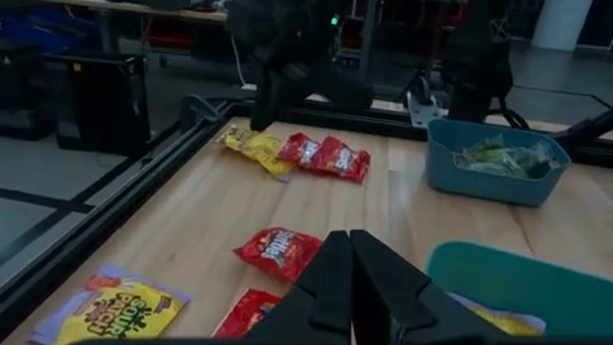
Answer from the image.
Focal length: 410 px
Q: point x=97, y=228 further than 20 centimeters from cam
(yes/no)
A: Yes
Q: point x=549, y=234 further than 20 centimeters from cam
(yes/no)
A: Yes
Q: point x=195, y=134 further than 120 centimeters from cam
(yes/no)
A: No
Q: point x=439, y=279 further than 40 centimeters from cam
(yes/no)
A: No
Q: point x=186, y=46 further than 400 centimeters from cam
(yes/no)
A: No
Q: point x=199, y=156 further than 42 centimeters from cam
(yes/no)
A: Yes
